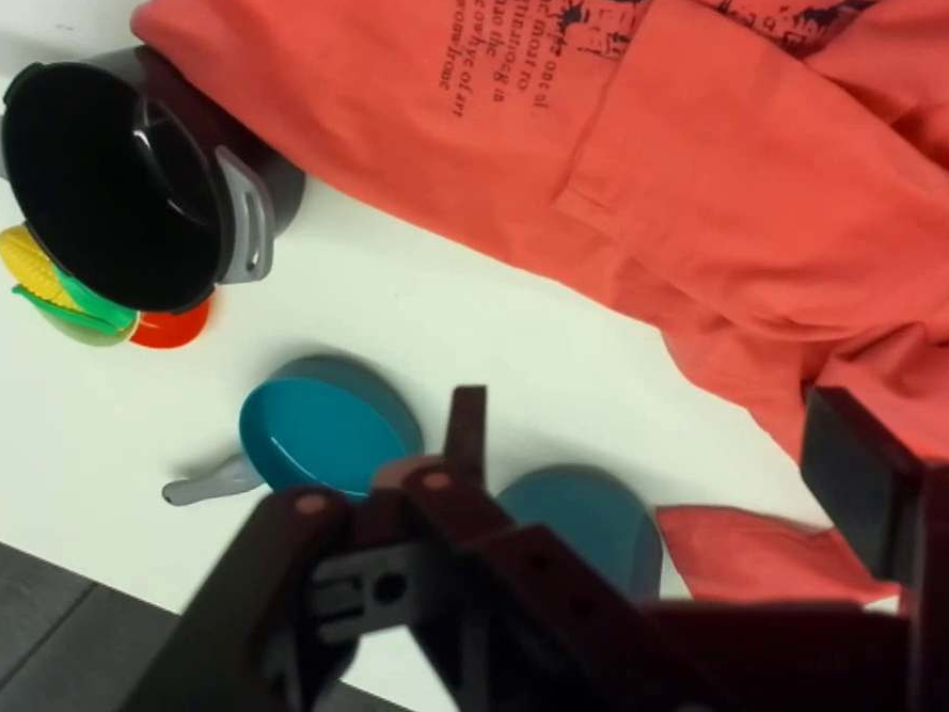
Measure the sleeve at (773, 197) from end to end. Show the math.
True size ≈ 16.8 cm
Opposite edges: (607, 89), (935, 303)
Size in pixels = √((935 − 607)² + (303 − 89)²) = 392 px
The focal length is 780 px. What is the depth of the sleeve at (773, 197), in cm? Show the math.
Distance from the camera = focal length × true size / size in pixels = 780 × 16.8 / 392 = 33.4 cm
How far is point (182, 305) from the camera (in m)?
0.363
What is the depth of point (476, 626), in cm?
9.9
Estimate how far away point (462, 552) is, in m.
0.099
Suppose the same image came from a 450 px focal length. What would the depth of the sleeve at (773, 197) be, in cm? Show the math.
Distance from the camera = focal length × true size / size in pixels = 450 × 16.8 / 392 = 19.3 cm
